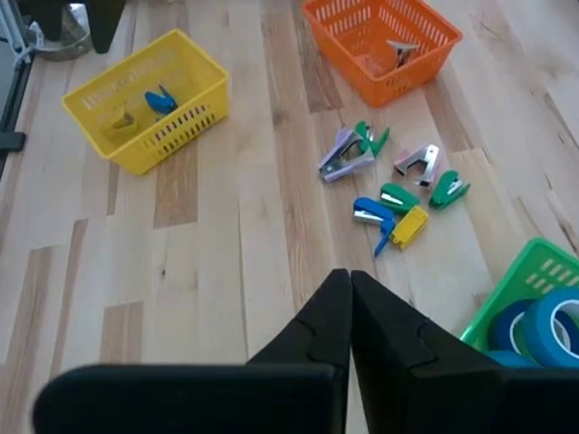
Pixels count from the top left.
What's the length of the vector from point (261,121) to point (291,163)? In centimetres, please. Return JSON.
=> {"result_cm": 7.1}
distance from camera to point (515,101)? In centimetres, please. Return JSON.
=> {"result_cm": 41.4}
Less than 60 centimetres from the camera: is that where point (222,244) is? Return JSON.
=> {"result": true}
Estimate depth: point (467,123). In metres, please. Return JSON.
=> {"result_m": 0.411}
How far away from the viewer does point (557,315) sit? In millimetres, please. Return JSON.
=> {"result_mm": 270}
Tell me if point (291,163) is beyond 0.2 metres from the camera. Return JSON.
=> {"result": true}
